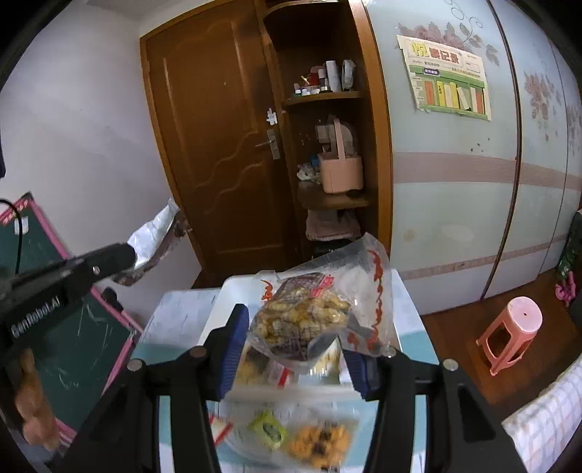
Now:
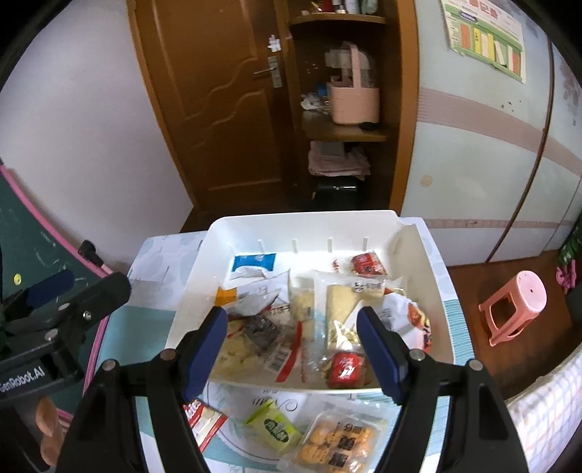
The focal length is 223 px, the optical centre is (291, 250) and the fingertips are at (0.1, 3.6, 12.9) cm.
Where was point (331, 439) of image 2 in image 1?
[313, 434]
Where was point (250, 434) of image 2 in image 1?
[250, 438]
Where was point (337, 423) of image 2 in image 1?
[318, 422]
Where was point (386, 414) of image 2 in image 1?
[360, 417]
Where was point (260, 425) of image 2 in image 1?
[260, 429]
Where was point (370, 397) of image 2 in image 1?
[347, 404]
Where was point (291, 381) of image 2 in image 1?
[287, 390]
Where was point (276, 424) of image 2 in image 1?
[272, 427]
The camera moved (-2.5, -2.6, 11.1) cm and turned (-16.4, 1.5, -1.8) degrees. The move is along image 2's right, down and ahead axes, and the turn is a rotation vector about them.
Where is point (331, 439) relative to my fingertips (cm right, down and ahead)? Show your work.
Same point in image 1: (313, 434)
Lens distortion: large, but it mostly cancels out here
With the camera's turn undone = (313, 434) rotated by (16.4, -1.5, 1.8) degrees = (300, 345)
Shift in y = 345 − 439 = -94 px
Pixels from centre = 345 − 250 = 95 px
Depth = (focal length × move down − pixels from centre × move ahead) ÷ shift = (223 × (-2.6) − 95 × 11.1) ÷ (-94) = (-579.8 − 1054.5) ÷ (-94) = -1634.3 ÷ (-94) = 17.4 cm
Right of the camera ≈ 4.3 cm
Down from the camera ≈ 20.5 cm
Offset = (right, down, depth) − fingertips = (4.3, 20.5, 17.4) − (0.1, 3.6, 12.9) = (4.2, 16.9, 4.5) cm
If I closed now, would that point be between the fingertips? no
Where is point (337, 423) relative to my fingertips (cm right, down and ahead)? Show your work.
Same point in image 1: (318, 422)
Lens distortion: large, but it mostly cancels out here
With the camera's turn undone = (318, 422) rotated by (16.4, -1.5, 1.8) degrees = (305, 337)
Shift in y = 337 − 423 = -86 px
Pixels from centre = 337 − 250 = 87 px
Depth = (focal length × move down − pixels from centre × move ahead) ÷ shift = (223 × (-2.6) − 87 × 11.1) ÷ (-86) = (-579.8 − 965.7) ÷ (-86) = -1545.5 ÷ (-86) = 18.0 cm
Right of the camera ≈ 4.8 cm
Down from the camera ≈ 18.3 cm
Offset = (right, down, depth) − fingertips = (4.8, 18.3, 18.0) − (0.1, 3.6, 12.9) = (4.7, 14.7, 5.1) cm
If I closed now, would that point be between the fingertips? no
